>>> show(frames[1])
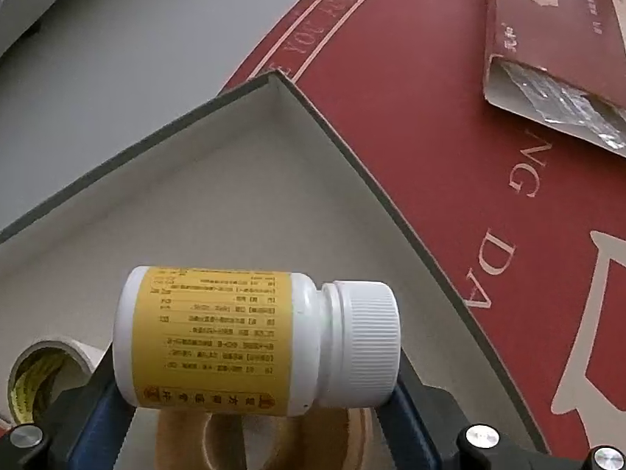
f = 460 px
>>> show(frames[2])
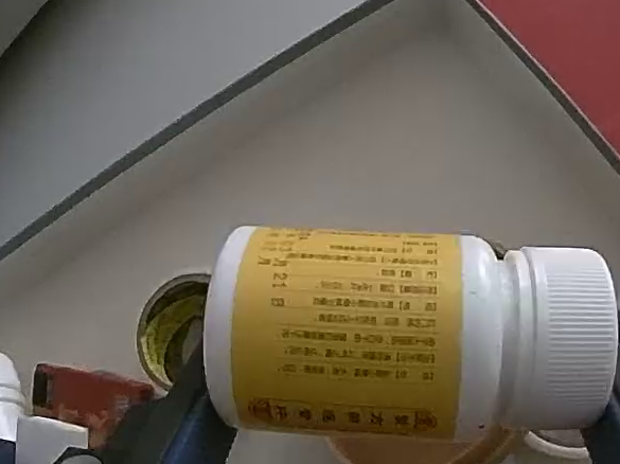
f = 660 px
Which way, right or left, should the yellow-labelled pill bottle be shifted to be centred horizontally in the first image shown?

right

